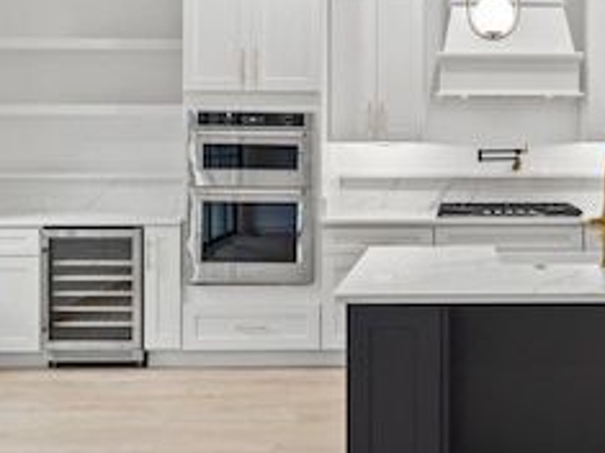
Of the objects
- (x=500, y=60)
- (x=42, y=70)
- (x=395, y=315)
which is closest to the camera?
(x=395, y=315)

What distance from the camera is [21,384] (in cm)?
545

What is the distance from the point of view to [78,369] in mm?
5751

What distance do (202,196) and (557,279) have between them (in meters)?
3.03

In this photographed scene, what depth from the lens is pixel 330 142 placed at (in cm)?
571

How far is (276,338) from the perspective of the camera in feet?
18.3

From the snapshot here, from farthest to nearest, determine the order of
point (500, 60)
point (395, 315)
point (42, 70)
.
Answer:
point (42, 70), point (500, 60), point (395, 315)

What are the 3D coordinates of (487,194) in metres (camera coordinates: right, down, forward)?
(1.19, -0.20, 5.84)

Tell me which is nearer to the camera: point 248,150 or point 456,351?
point 456,351

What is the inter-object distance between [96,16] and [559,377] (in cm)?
426

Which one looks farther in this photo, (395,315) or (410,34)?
(410,34)

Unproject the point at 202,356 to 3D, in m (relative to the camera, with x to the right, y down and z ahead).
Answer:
(-0.55, 0.75, 5.70)

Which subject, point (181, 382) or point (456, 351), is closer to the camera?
point (456, 351)

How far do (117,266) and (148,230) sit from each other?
274 mm

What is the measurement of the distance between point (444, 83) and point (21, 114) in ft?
8.52

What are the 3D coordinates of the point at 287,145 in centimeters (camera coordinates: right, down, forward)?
(-7, -47, 538)

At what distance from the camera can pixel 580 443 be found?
3.08 metres

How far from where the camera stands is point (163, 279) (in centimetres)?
565

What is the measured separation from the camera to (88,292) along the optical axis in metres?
5.72

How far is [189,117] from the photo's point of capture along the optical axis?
5.51 meters

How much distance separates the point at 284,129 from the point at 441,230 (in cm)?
107

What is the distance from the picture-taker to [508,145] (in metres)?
5.77

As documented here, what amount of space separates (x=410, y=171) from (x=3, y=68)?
269cm
